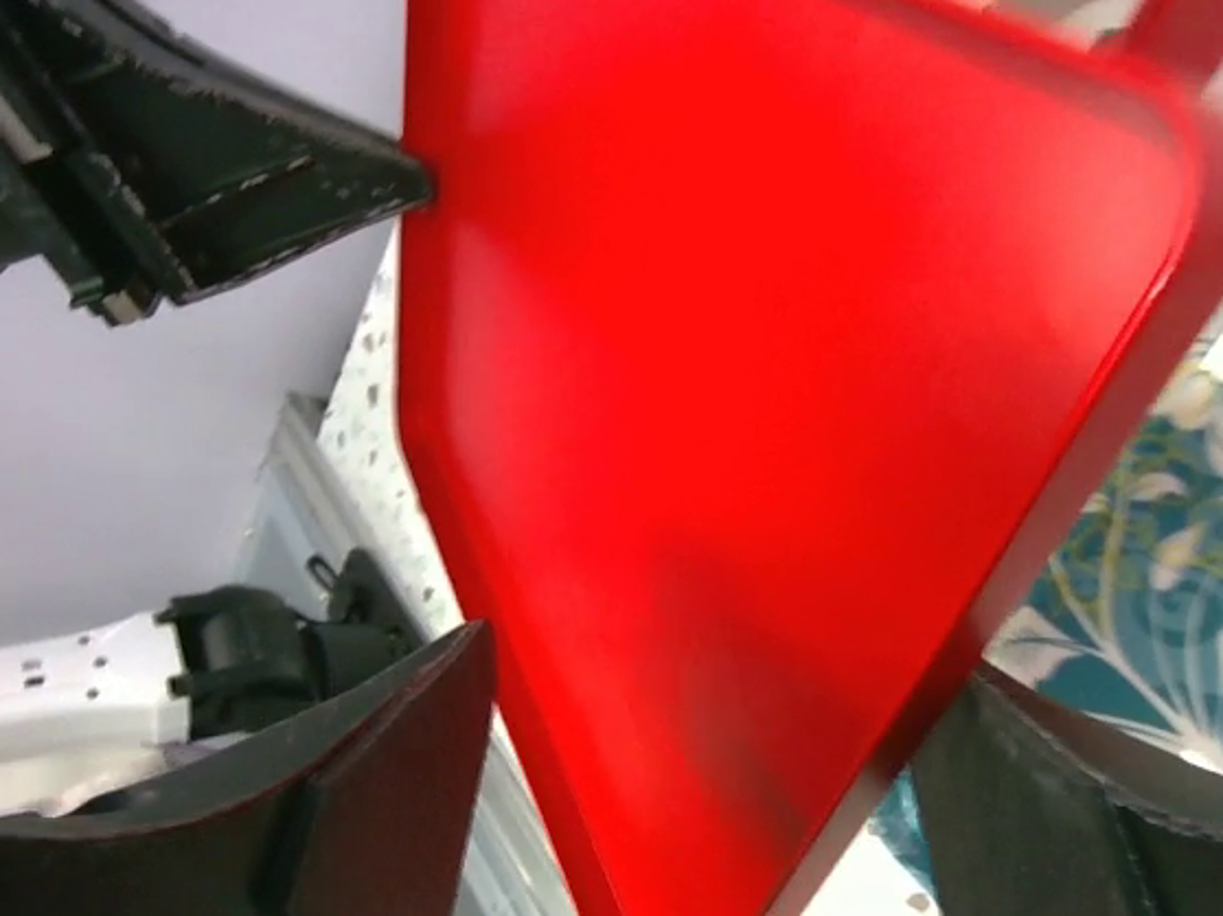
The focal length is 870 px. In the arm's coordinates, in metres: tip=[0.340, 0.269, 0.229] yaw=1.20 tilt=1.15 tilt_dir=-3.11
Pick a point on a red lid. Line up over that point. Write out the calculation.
Red lid: pixel (798, 296)
Going straight down, the gripper lands at: (747, 642)
Offset right in the picture: about 0.024 m
Offset up in the picture: about 0.055 m
Picture right, in the arm's axes = (cos(yaw), sin(yaw)) = (cos(1.20), sin(1.20)) = (0.362, 0.932)
Picture up, in the arm's axes = (-sin(yaw), cos(yaw)) = (-0.932, 0.362)
Move = offset right * picture right + offset up * picture up = 0.024 * (0.362, 0.932) + 0.055 * (-0.932, 0.362) = (-0.043, 0.042) m
New position = tip + move = (0.340, 0.269) + (-0.043, 0.042) = (0.297, 0.311) m
Distance to move = sqrt((-0.043)^2 + 0.042^2) = 0.060 m
Lined up to begin with (within 0.02 m)? 0.060 >= 0.02, so no
